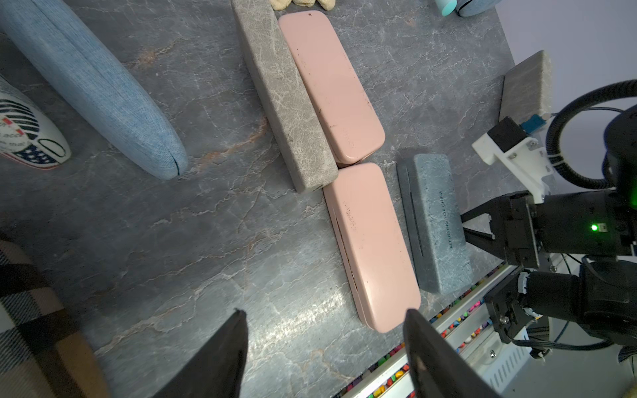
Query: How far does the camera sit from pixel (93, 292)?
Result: About 6.5 in
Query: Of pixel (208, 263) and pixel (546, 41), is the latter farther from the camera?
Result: Yes
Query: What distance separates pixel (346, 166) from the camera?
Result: About 10.0 in
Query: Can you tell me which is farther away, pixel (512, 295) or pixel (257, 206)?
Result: Pixel (512, 295)
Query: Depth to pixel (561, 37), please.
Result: About 17.6 in
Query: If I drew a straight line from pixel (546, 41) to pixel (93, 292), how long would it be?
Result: About 31.3 in
